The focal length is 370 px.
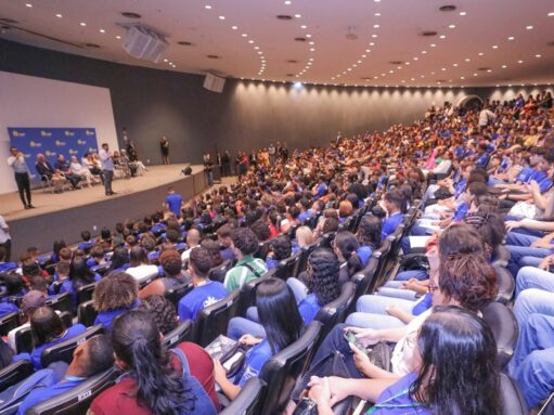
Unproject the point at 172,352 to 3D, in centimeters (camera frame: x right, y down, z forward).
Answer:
(-44, 62, 165)

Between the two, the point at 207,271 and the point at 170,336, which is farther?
the point at 207,271

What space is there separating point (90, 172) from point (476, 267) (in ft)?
44.2

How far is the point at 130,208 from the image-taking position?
10995mm

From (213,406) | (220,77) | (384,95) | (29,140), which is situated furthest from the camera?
(384,95)

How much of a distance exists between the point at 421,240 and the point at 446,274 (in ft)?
6.81

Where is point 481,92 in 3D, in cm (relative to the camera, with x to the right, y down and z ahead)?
(1502, -843, 2593)

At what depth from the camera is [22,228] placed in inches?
343

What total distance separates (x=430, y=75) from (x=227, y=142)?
37.8 feet

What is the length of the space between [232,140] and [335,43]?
10.4 m

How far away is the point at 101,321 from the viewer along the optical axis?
9.36 feet

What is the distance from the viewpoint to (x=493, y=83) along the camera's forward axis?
2305 centimetres

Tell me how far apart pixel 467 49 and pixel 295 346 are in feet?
46.0

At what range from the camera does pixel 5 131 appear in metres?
11.7

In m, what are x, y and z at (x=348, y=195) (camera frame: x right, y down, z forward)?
(1.13, -0.19, 5.77)

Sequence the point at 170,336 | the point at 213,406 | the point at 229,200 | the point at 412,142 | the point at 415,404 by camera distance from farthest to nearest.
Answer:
1. the point at 412,142
2. the point at 229,200
3. the point at 170,336
4. the point at 213,406
5. the point at 415,404

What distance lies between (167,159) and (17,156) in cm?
892

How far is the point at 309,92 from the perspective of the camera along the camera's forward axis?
24312 millimetres

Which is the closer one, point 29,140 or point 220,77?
point 29,140

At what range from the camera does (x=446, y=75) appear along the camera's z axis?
1894 cm

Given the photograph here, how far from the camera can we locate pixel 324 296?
2.44 m

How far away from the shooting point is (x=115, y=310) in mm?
2808

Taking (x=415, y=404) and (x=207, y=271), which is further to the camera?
(x=207, y=271)
